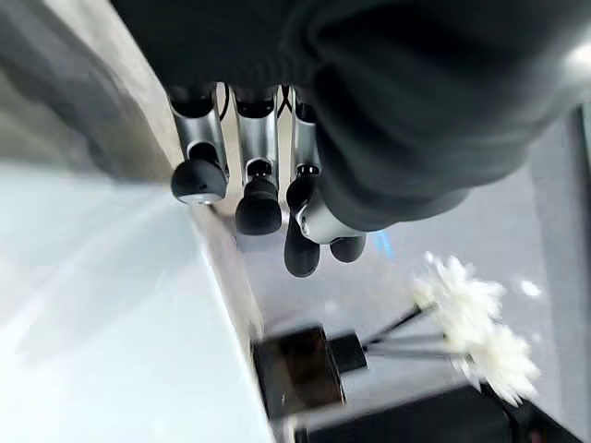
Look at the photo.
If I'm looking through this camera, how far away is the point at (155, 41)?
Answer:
Roughly 64 millimeters
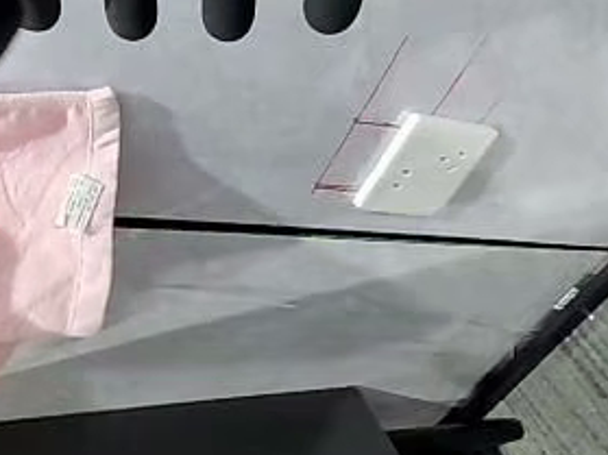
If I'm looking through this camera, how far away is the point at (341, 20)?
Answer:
Roughly 183 millimeters
